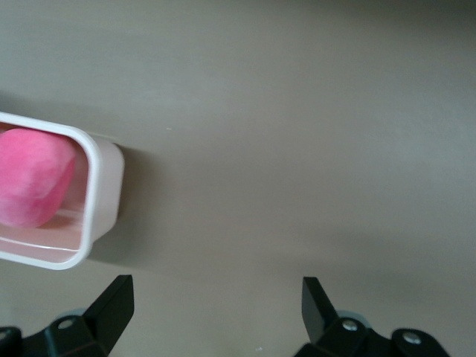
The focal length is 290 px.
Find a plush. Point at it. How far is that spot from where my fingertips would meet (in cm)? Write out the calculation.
Where the fingertips would meet: at (220, 284), depth ≈ 16.4 cm
Plush: at (37, 159), depth ≈ 46.0 cm
Forward = object depth - fingertip depth = 46.0 - 16.4 = 29.6 cm
Right of the fingertips ≈ -31.6 cm
Down from the fingertips ≈ -9.2 cm
Distance = sqrt(forward^2 + right^2 + down^2) = sqrt(29.6^2 + (-31.6)^2 + (-9.2)^2) = 44.3 cm
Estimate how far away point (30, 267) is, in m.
0.620
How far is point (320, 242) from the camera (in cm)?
56.4
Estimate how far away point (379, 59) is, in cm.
52.1
